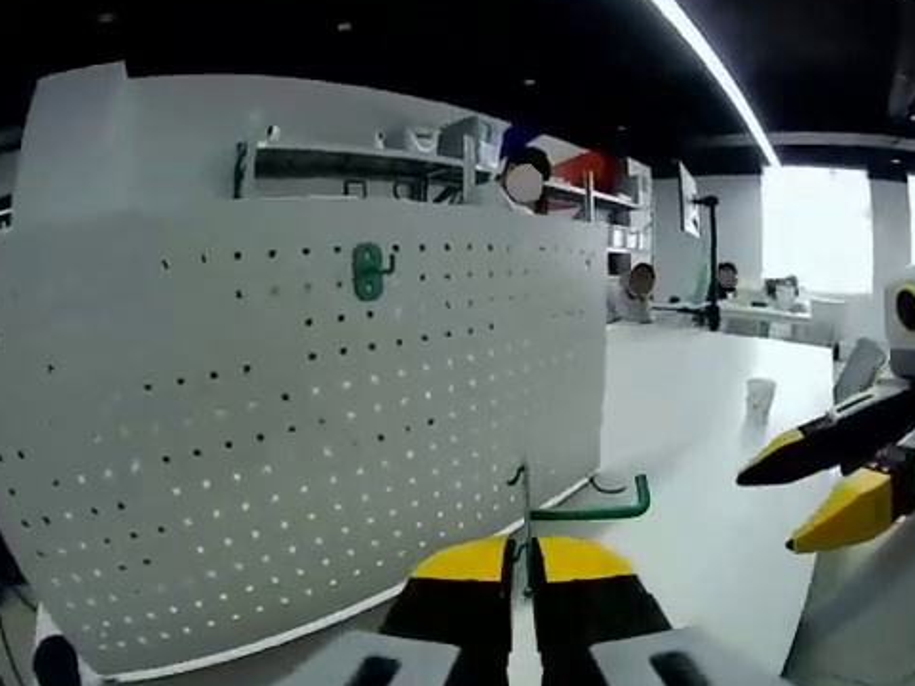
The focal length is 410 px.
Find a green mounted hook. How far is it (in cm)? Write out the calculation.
Pixel: (370, 267)
Edge pixels: (372, 242), (372, 300)
Span in pixels = 300 − 242 = 58 px
Real span ≈ 4.4 cm
Distance = focal length × real span / span in pixels = 410 × 4.4 / 58 = 31.1 cm
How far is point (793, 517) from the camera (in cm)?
41.9
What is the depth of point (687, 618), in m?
0.296
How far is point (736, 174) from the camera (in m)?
4.789
